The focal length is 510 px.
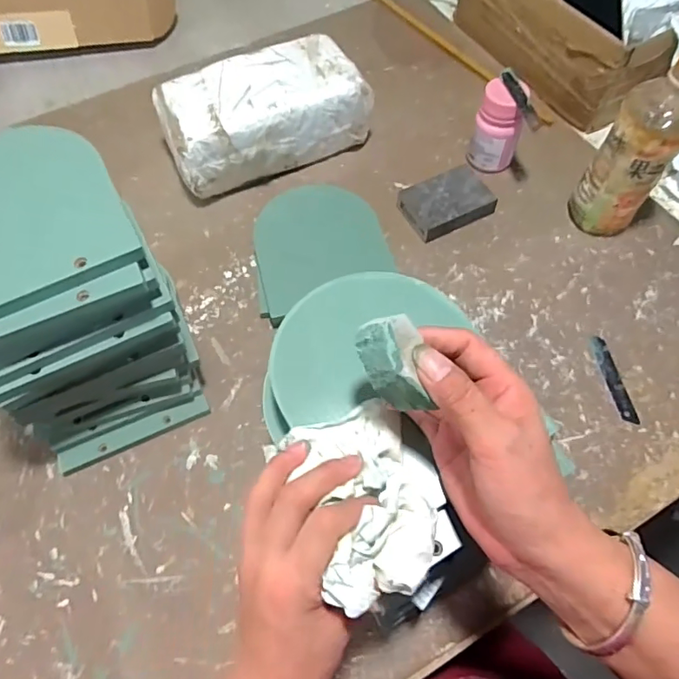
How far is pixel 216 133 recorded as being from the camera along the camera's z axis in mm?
575

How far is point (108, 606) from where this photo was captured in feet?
1.449

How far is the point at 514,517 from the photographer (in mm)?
247

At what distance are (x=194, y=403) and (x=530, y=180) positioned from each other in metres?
0.509

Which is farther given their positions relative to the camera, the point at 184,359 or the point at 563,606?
the point at 184,359

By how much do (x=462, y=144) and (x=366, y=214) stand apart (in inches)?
8.52

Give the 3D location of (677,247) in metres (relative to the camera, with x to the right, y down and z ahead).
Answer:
(0.405, -0.110, 0.613)

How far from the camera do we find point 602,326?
0.561 meters

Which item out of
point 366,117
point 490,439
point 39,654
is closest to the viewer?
point 490,439

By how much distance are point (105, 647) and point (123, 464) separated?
15.4 centimetres

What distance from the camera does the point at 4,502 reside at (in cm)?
48.8

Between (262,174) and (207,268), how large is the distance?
0.145 meters

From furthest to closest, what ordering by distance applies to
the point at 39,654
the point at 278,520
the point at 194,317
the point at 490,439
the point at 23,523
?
the point at 194,317 → the point at 23,523 → the point at 39,654 → the point at 278,520 → the point at 490,439

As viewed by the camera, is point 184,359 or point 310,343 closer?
point 310,343

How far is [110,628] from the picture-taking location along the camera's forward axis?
43.3 cm

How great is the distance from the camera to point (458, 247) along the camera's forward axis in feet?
2.020

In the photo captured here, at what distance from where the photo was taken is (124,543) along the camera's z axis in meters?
0.466

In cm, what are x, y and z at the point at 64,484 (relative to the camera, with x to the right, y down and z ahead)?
(-26.5, 13.9, 49.3)

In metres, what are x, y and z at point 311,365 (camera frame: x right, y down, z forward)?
(-0.020, 0.019, 0.364)

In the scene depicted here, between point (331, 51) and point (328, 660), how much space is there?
0.640m

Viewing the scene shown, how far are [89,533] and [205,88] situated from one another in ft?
1.624

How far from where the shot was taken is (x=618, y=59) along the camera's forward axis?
636 millimetres

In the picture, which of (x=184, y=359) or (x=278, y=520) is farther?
(x=184, y=359)
